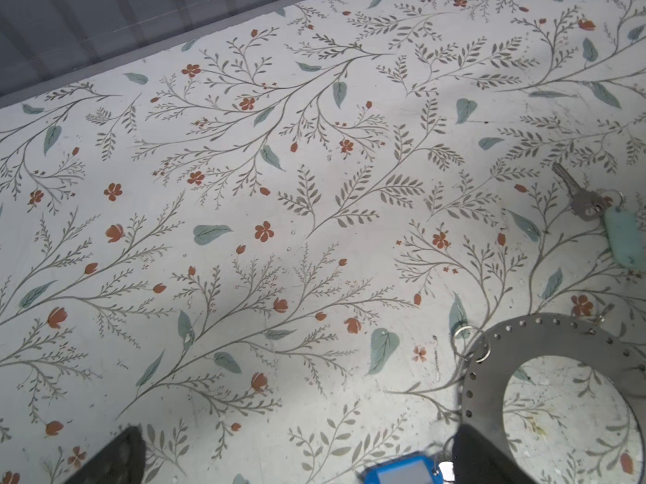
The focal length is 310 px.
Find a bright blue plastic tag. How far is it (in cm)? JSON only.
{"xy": [621, 227], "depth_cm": 24.3}
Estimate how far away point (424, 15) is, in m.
0.337
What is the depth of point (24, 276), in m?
0.255
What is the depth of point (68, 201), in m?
0.277
